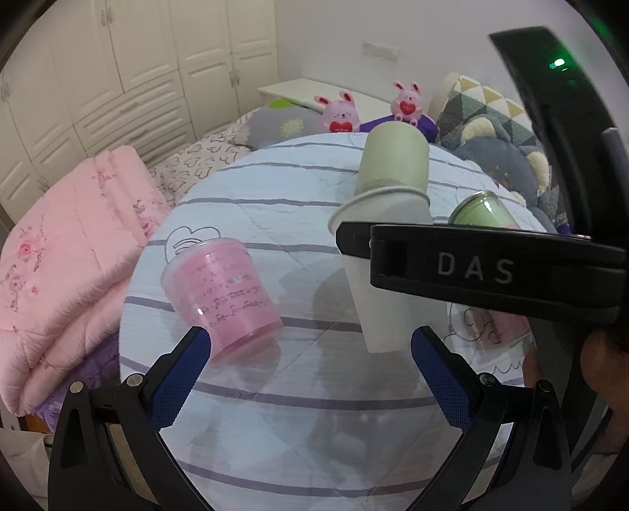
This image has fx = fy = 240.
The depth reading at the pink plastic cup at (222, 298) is 13.1 centimeters.
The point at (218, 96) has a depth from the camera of 139.1 centimeters.
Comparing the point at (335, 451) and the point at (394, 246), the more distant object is the point at (335, 451).
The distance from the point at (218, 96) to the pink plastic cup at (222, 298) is 184.8 centimeters.
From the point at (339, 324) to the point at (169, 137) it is 178.2 centimeters.
